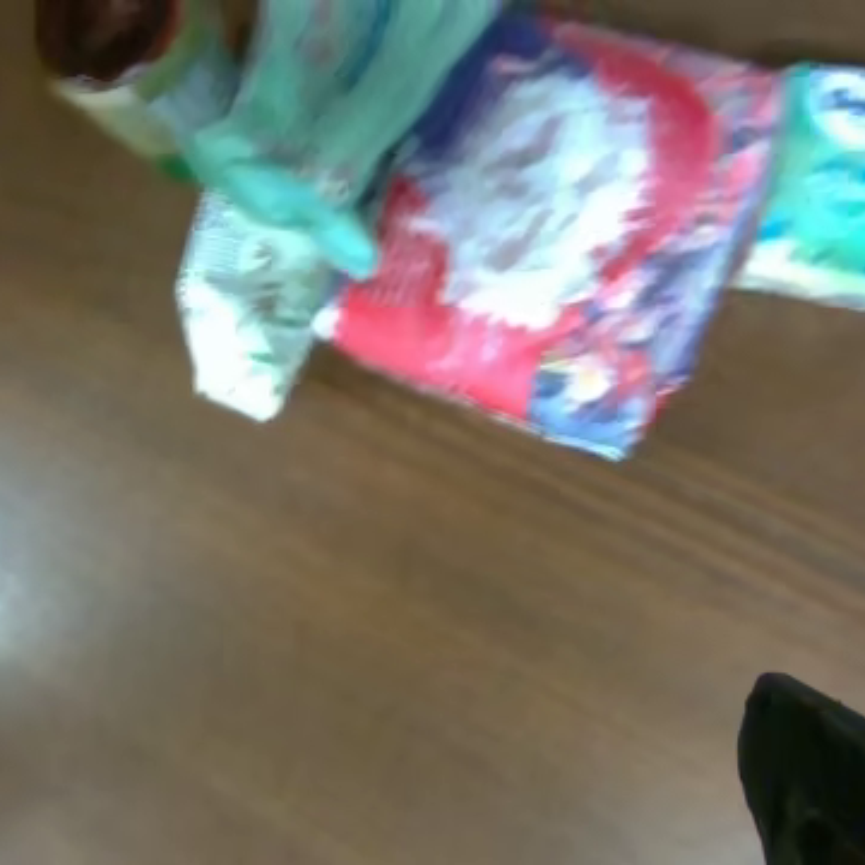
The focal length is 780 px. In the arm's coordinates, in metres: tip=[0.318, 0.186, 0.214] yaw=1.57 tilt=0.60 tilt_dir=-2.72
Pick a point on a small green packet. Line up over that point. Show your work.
Small green packet: pixel (854, 157)
Spot straight below the gripper: (495, 580)
Offset right in the picture ~ 0.123 m
Offset up in the picture ~ 0.145 m
Picture right, in the arm's axes = (cos(yaw), sin(yaw)) = (cos(1.57), sin(1.57)) = (0.001, 1.000)
Picture up, in the arm's axes = (-sin(yaw), cos(yaw)) = (-1.000, 0.001)
Move = offset right * picture right + offset up * picture up = 0.123 * (0.001, 1.000) + 0.145 * (-1.000, 0.001) = (-0.145, 0.123) m
Goal = tip + move = (0.318, 0.186) + (-0.145, 0.123) = (0.173, 0.309) m
Length of the move = sqrt((-0.145)**2 + 0.123**2) = 0.190 m
Lined up already (within 0.02 m)? 0.190 >= 0.02, so no
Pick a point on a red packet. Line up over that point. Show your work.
Red packet: pixel (553, 253)
Spot straight below the gripper: (495, 580)
Offset right in the picture ~ 0.025 m
Offset up in the picture ~ 0.110 m
Picture right, in the arm's axes = (cos(yaw), sin(yaw)) = (cos(1.57), sin(1.57)) = (0.001, 1.000)
Picture up, in the arm's axes = (-sin(yaw), cos(yaw)) = (-1.000, 0.001)
Move = offset right * picture right + offset up * picture up = 0.025 * (0.001, 1.000) + 0.110 * (-1.000, 0.001) = (-0.110, 0.025) m
Goal = tip + move = (0.318, 0.186) + (-0.110, 0.025) = (0.208, 0.211) m
Length of the move = sqrt((-0.110)**2 + 0.025**2) = 0.113 m
Lined up already (within 0.02 m)? 0.113 >= 0.02, so no
